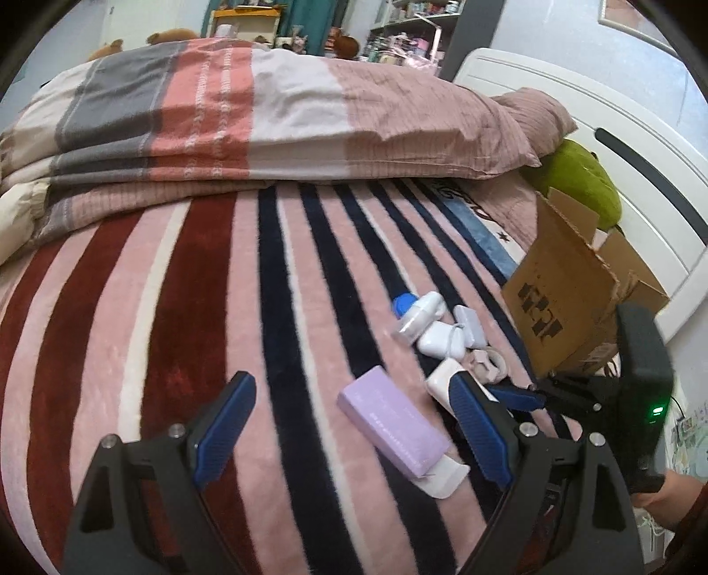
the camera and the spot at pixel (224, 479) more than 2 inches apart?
yes
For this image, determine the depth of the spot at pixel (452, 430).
8.1 inches
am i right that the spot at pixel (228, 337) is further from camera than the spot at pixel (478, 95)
no
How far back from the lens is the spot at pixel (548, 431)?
8.5 inches
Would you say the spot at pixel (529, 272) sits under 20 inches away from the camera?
yes
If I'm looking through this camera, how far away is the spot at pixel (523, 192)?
21.1 inches
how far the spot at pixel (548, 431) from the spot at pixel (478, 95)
26.1 inches
